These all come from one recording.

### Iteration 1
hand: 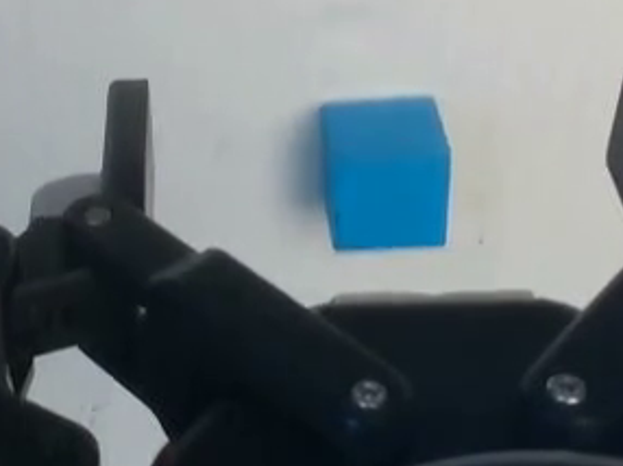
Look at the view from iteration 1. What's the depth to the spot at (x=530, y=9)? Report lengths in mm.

575 mm.


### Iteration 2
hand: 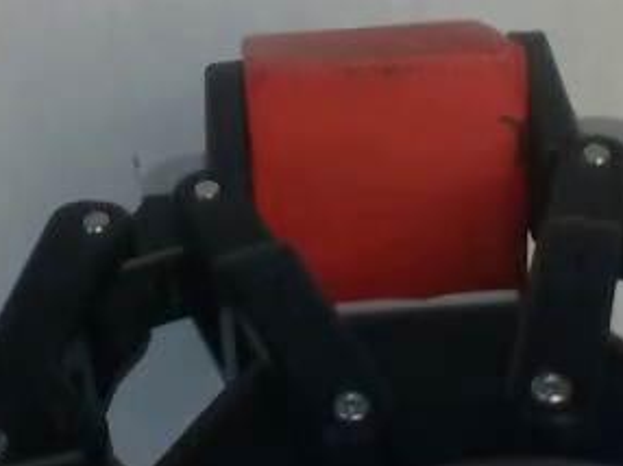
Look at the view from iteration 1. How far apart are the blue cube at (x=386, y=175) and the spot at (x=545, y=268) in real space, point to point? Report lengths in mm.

133 mm.

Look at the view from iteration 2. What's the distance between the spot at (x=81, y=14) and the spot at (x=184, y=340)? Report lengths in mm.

108 mm.

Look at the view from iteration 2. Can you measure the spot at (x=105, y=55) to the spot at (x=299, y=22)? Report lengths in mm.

58 mm.

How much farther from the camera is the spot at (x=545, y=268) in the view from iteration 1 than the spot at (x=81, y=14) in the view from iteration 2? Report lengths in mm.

268 mm.

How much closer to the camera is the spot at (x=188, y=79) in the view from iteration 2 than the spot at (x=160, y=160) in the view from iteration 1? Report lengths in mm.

205 mm.

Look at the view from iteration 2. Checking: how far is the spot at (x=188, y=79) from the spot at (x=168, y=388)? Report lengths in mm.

104 mm.

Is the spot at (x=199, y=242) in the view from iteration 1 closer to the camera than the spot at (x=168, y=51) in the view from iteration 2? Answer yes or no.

No.

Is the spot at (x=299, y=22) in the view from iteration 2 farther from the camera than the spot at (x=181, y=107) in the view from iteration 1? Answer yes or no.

No.

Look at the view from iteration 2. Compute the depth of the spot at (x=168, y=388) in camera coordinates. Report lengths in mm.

431 mm.

